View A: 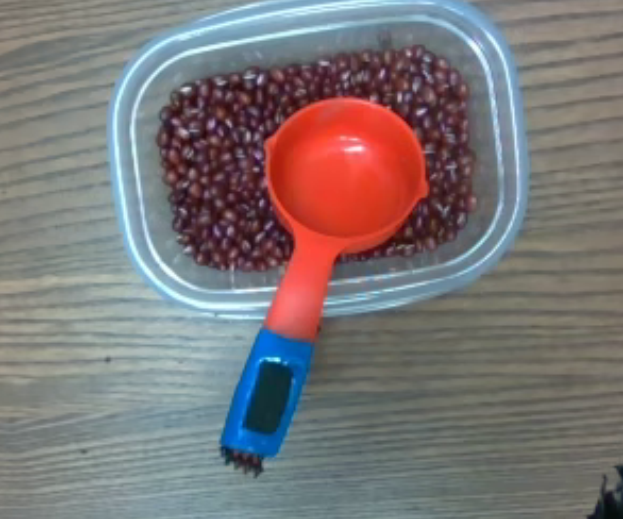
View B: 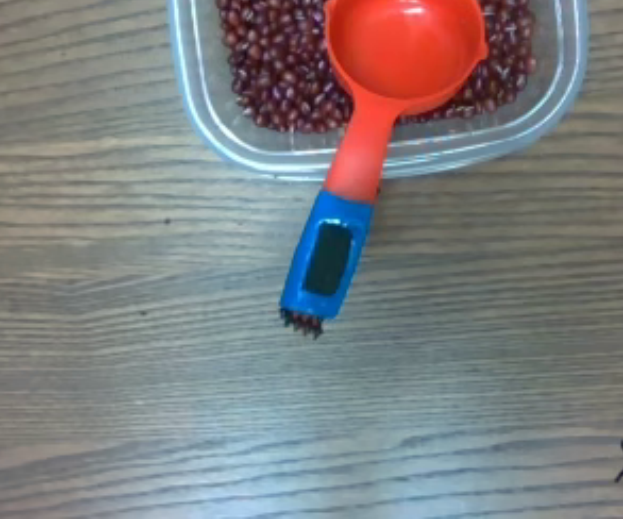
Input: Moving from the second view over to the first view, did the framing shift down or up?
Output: Up
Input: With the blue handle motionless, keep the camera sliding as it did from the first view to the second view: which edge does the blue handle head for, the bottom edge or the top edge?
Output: The top edge
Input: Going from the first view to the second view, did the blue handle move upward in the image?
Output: Yes
